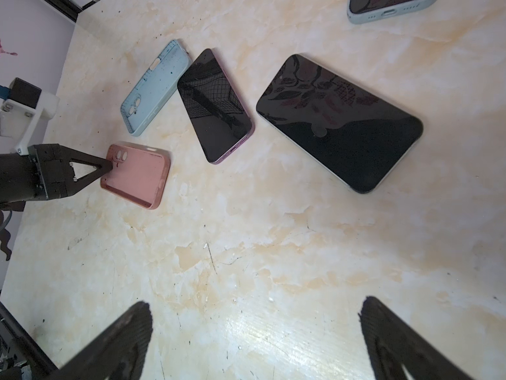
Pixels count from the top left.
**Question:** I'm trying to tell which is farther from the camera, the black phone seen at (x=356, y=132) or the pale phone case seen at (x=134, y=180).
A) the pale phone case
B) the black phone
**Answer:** A) the pale phone case

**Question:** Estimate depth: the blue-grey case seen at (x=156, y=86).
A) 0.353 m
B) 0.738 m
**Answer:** A) 0.353 m

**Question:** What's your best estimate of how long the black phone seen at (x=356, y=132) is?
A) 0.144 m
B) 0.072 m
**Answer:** A) 0.144 m

